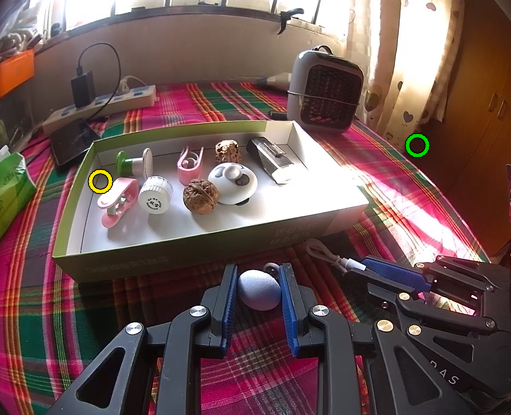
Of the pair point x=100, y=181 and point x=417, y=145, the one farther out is point x=417, y=145.
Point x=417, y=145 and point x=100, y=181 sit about 1128 mm from each other.
